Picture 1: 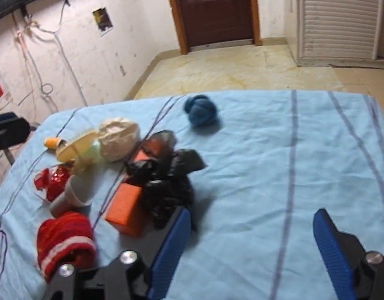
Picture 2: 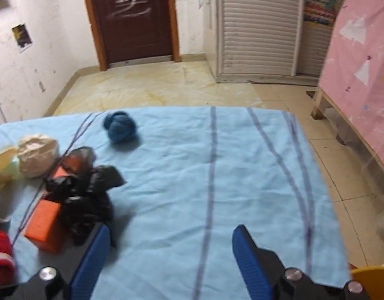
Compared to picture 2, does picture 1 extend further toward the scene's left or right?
left
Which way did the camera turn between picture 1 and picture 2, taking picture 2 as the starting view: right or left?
left
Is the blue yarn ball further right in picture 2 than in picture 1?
no
